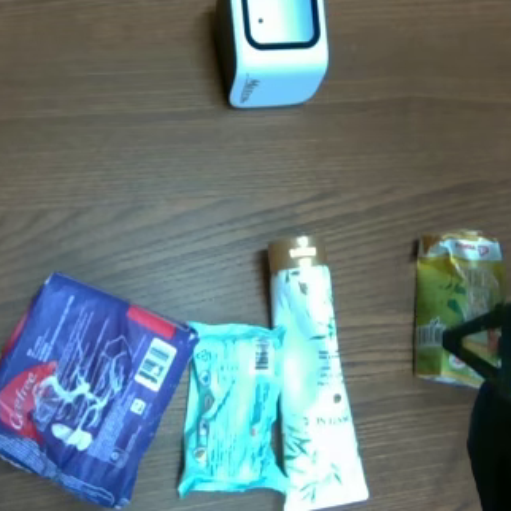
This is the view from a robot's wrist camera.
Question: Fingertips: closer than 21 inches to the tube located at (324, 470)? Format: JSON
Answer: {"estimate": true}

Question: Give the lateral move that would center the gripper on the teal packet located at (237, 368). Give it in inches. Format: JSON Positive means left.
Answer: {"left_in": -1.4}

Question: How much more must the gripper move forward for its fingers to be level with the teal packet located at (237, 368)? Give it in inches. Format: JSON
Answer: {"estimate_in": 9.5}

